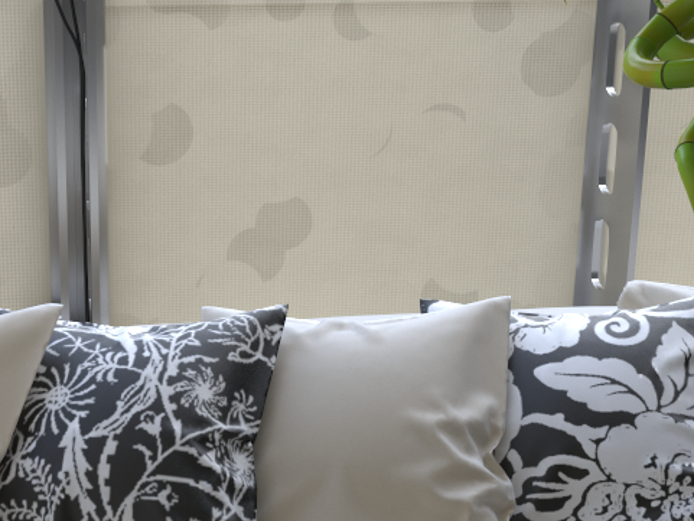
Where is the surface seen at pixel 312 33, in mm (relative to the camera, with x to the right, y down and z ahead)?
(-97, -644, 3622)

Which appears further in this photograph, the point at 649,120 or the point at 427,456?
the point at 649,120

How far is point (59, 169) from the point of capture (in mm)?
3422

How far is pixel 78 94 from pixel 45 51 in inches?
6.1

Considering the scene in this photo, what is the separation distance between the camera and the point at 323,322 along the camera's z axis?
2.39 m

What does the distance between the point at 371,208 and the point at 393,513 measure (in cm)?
176

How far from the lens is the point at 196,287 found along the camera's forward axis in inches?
149

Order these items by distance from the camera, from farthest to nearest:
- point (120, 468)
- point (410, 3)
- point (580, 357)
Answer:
point (410, 3) → point (580, 357) → point (120, 468)

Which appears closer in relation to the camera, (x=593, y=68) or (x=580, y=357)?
(x=580, y=357)

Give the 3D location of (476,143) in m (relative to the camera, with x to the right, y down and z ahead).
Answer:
(0.38, -0.35, 3.84)

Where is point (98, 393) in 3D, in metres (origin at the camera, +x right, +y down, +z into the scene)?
(-0.42, 0.23, 2.15)

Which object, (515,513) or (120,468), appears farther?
(515,513)

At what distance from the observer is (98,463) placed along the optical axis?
209 cm

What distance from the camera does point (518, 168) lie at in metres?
3.90

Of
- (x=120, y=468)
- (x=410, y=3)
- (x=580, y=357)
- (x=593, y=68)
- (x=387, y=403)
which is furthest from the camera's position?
(x=593, y=68)

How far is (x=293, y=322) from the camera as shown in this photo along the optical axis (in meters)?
2.44

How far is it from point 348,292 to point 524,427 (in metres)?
1.62

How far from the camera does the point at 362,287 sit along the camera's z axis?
154 inches

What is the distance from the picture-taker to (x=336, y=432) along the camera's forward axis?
2.21 meters

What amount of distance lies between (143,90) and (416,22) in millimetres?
807

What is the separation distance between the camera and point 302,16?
3600mm

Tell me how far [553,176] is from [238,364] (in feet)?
6.30

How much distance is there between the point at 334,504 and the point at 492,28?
196cm
